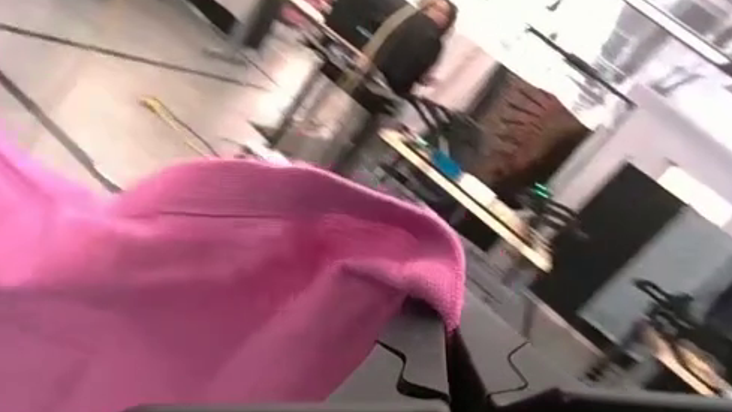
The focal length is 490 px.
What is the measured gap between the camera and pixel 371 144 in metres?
3.31

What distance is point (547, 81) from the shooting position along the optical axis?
3980 millimetres

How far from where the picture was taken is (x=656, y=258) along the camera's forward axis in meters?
3.72

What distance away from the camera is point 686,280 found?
3657 millimetres

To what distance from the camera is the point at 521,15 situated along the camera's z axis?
13.081ft

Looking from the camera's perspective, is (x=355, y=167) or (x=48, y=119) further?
(x=355, y=167)

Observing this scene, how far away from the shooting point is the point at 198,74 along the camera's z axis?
13.223 feet

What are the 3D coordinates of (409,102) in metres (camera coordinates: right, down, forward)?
(0.293, -0.688, 3.240)

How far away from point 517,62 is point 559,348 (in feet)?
7.75

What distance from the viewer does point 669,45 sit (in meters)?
3.69

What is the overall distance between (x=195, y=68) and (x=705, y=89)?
4.08 m

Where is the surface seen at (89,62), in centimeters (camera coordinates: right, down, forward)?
(-174.0, -90.1, 310.0)

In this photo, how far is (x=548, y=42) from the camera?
394.4cm

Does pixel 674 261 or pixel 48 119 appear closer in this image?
pixel 48 119

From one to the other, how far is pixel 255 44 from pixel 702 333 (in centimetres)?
435.2

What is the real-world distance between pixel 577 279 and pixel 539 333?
1.894 ft

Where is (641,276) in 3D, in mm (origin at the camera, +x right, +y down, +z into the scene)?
(2213, 566, 3755)

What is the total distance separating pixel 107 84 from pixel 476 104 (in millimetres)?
2606

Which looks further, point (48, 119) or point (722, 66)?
point (722, 66)

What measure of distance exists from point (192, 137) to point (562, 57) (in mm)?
2940

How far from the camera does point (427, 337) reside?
0.08 meters
